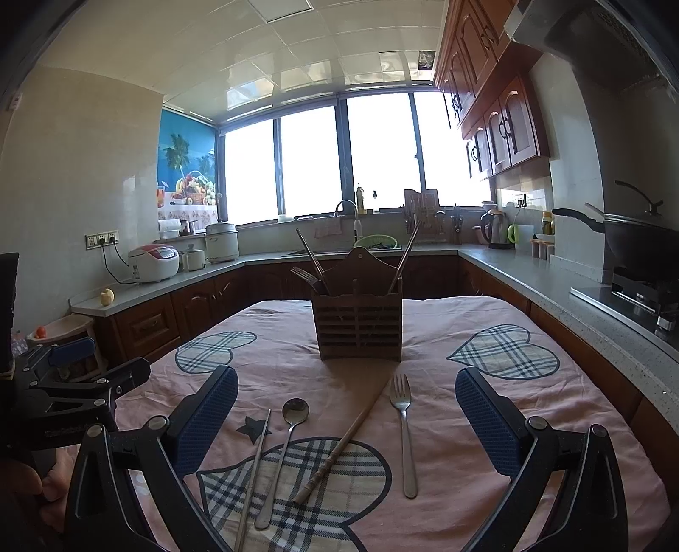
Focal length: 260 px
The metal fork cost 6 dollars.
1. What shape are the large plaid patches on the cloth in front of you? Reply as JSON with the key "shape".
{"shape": "heart"}
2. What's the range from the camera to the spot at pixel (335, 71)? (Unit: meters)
about 1.497 meters
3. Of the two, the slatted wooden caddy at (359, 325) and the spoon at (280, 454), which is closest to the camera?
the spoon
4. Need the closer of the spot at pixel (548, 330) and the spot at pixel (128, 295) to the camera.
the spot at pixel (548, 330)
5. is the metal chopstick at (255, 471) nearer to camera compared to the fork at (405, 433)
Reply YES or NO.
YES
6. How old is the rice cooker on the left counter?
I can't tell its age from the photo.
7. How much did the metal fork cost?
The metal fork cost 6 dollars.
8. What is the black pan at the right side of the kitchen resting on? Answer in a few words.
On the stove.
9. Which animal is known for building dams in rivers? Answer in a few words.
The beaver.
